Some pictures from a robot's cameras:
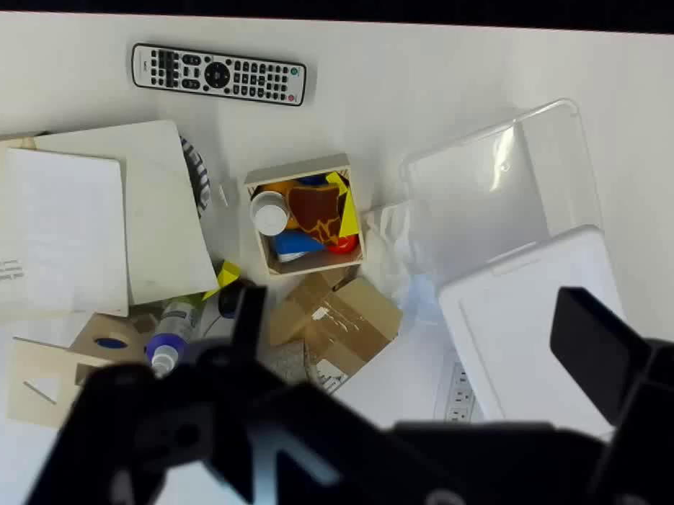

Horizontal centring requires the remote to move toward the right.
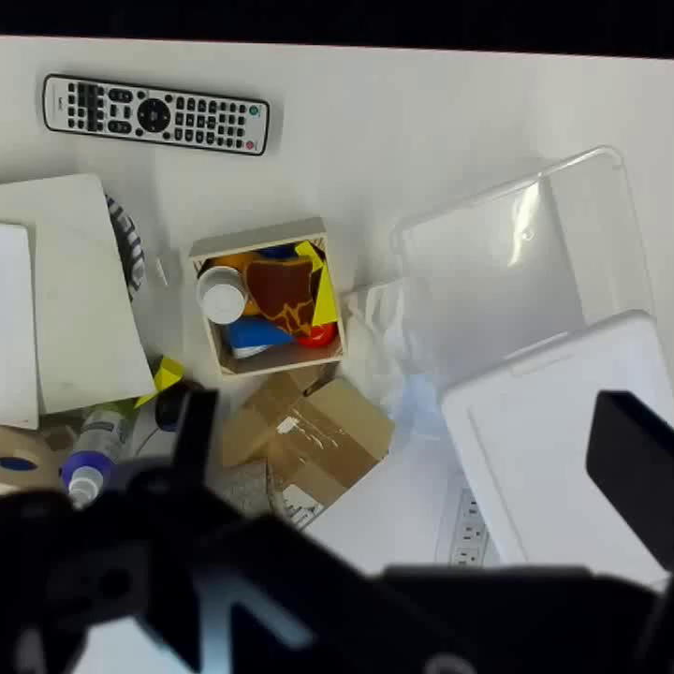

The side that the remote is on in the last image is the left.
